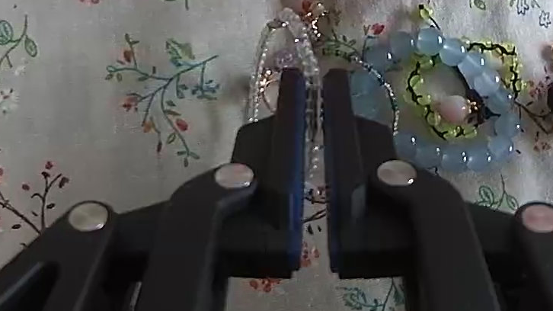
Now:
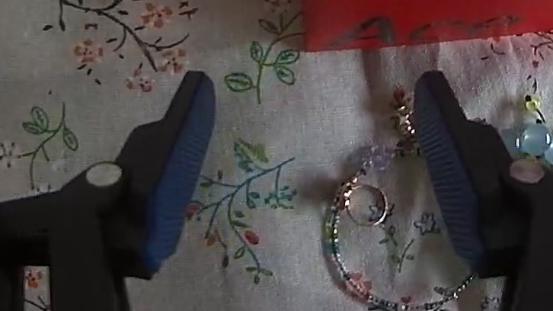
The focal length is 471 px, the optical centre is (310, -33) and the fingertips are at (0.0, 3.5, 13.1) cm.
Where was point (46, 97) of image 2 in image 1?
[11, 11]
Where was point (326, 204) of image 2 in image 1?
[245, 96]
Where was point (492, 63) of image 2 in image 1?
out of view
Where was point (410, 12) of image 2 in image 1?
out of view
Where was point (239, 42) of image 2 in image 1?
out of view
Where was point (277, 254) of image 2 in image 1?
[203, 140]
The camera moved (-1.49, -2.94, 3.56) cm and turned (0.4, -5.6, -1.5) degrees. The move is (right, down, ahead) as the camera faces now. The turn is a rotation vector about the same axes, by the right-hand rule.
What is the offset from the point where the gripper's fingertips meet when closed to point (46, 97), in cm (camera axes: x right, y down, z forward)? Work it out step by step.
Same point in image 1: (11, 11)
Lens distortion: too large to triangulate
Estimated depth: about 14.5 cm
Right of the camera: about -9.5 cm
Down from the camera: about 4.7 cm
Offset = (right, down, depth) - fingertips = (-9.5, 4.7, 14.5) - (0.0, 3.5, 13.1) = (-9.5, 1.2, 1.4) cm
Between the fingers? no
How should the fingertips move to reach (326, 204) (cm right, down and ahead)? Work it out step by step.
Same point in image 1: (245, 96)
Lens distortion: too large to triangulate
Estimated depth: about 14.7 cm
Right of the camera: about 0.5 cm
Down from the camera: about 8.1 cm
Offset = (right, down, depth) - fingertips = (0.5, 8.1, 14.7) - (0.0, 3.5, 13.1) = (0.5, 4.6, 1.6) cm
Between the fingers? no
